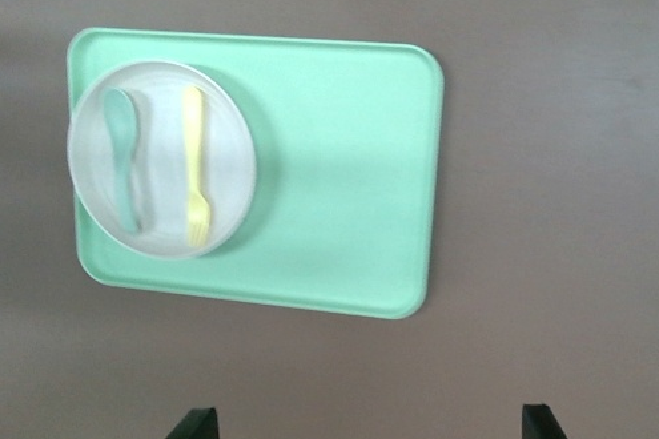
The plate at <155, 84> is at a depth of 51.0 centimetres.
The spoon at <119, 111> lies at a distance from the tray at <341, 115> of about 22.4 centimetres.
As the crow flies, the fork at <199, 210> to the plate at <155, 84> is 13.2 centimetres.
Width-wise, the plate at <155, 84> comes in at 19.3 centimetres.
